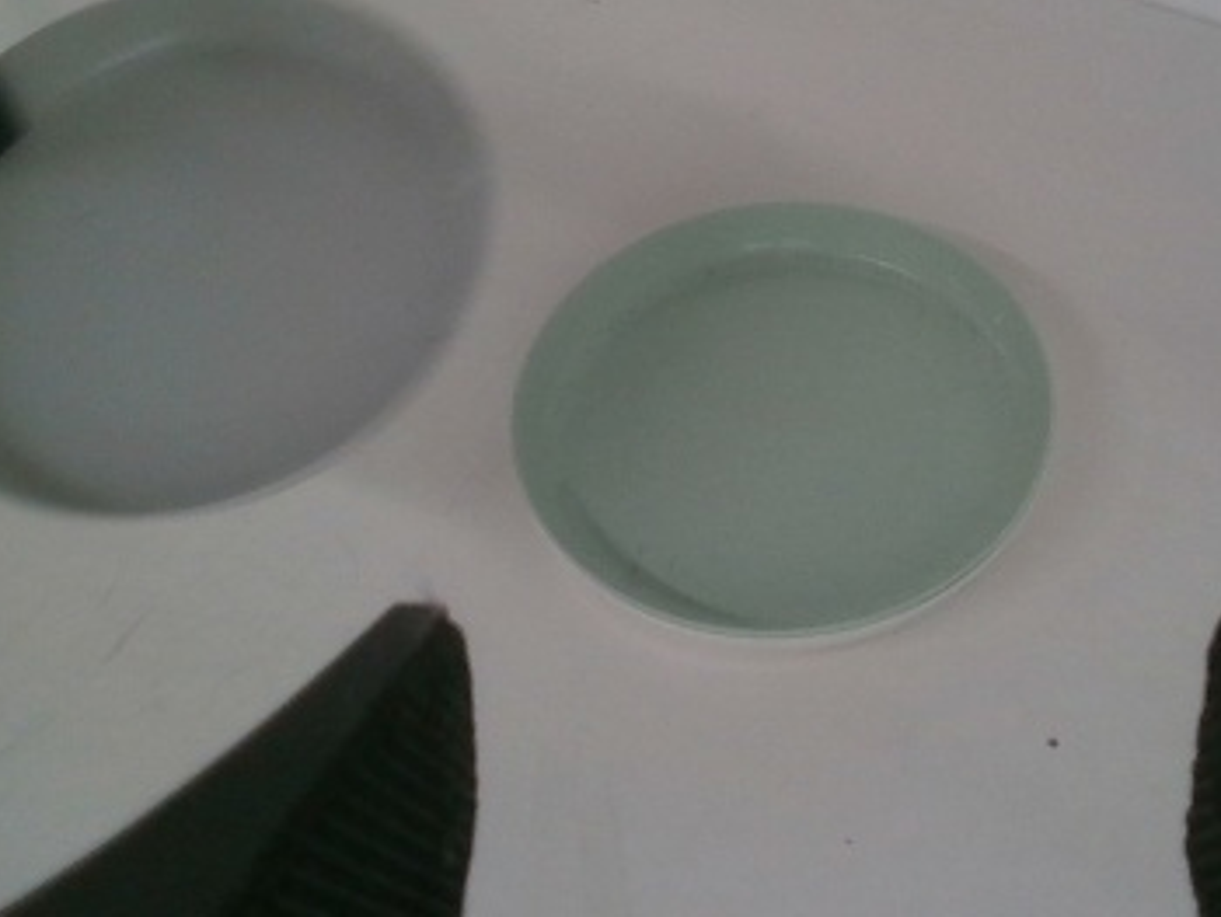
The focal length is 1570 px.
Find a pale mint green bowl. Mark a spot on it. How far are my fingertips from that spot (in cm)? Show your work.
Where the fingertips would meet: pixel (827, 723), depth ≈ 11.9 cm
Pale mint green bowl: pixel (779, 406), depth ≈ 55.5 cm
Ahead = object depth − fingertip depth = 55.5 − 11.9 = 43.6 cm
Right of the fingertips ≈ 1.0 cm
Down from the fingertips ≈ 0.6 cm
Total distance = √(ahead² + right² + down²) = √(43.6² + 1.0² + 0.6²) = 43.6 cm
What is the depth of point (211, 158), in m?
0.479
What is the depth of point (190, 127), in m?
0.484
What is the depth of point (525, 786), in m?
0.471
